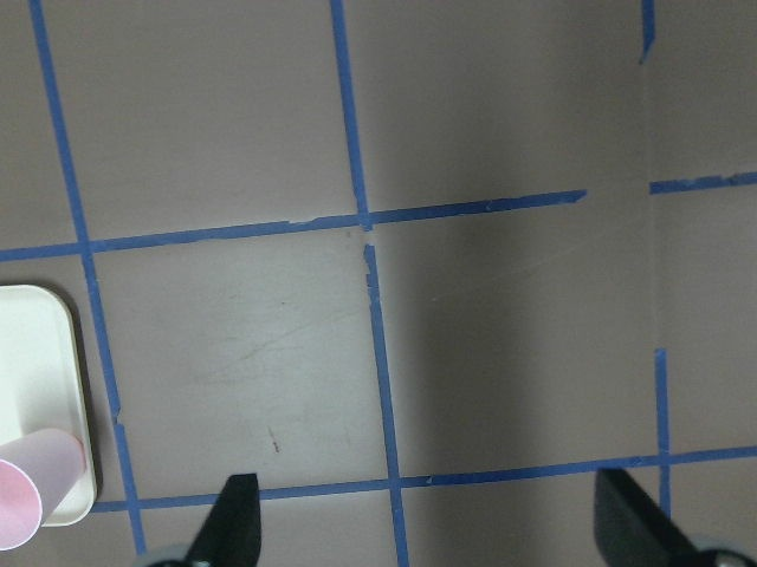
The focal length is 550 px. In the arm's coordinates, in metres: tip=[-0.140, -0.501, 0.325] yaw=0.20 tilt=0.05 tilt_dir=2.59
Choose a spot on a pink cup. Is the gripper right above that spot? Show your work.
Pink cup: at (43, 463)
Going straight down, the gripper lands at: (412, 320)
Error right in the picture ~ -0.314 m
Error up in the picture ~ -0.109 m
Picture right, in the arm's axes = (cos(yaw), sin(yaw)) = (cos(0.20), sin(0.20)) = (0.980, 0.199)
Picture up, in the arm's axes = (-sin(yaw), cos(yaw)) = (-0.199, 0.980)
Move = error right * picture right + error up * picture up = -0.314 * (0.980, 0.199) + (-0.109) * (-0.199, 0.980) = (-0.286, -0.169) m
New position = tip + move = (-0.140, -0.501) + (-0.286, -0.169) = (-0.426, -0.670) m
Length of the move = sqrt((-0.286)**2 + (-0.169)**2) = 0.332 m
Lined up (within 0.02 m)? 0.332 >= 0.02, so no
